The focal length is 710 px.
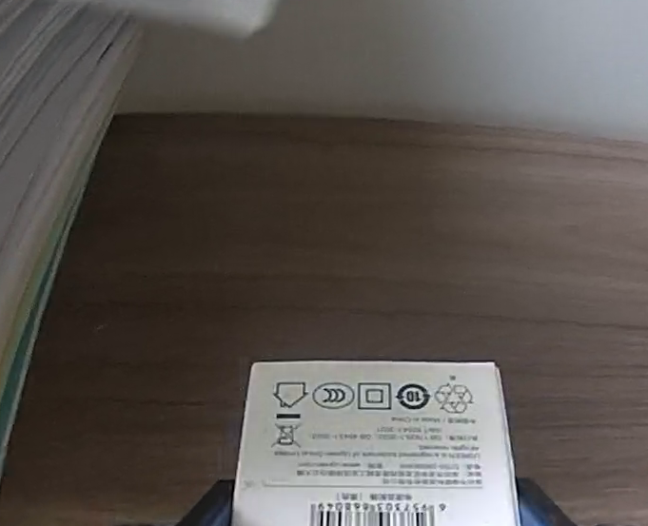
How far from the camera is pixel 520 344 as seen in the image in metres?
0.264

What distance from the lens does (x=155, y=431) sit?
223 mm

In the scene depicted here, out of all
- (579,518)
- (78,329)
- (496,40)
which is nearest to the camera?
(579,518)

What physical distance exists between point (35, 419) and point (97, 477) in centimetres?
3.4

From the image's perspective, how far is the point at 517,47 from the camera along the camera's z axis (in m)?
0.388

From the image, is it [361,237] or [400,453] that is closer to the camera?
[400,453]

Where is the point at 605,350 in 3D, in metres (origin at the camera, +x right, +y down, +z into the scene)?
(0.111, 0.033, 0.263)

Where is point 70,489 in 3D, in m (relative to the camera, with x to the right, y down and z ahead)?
(-0.080, 0.068, 0.203)

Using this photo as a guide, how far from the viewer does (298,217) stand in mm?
323

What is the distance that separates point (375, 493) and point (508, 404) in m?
0.126

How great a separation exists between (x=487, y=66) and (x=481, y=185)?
8.8 cm

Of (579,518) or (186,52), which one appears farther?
(186,52)

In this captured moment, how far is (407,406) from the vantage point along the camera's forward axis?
0.460ft

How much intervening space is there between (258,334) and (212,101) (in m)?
0.196

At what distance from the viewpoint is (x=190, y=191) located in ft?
1.101

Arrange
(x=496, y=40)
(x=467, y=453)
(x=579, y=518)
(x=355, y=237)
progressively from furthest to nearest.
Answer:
1. (x=496, y=40)
2. (x=355, y=237)
3. (x=579, y=518)
4. (x=467, y=453)

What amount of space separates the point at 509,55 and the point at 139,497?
315mm

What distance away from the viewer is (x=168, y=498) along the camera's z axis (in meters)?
0.204

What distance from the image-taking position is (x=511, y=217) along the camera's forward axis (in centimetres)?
33.2

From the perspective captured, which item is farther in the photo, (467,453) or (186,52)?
(186,52)

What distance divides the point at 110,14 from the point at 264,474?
263 mm

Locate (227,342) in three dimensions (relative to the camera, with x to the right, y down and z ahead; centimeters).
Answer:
(-3.5, 2.9, 25.8)

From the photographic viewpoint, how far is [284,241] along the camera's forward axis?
308 millimetres
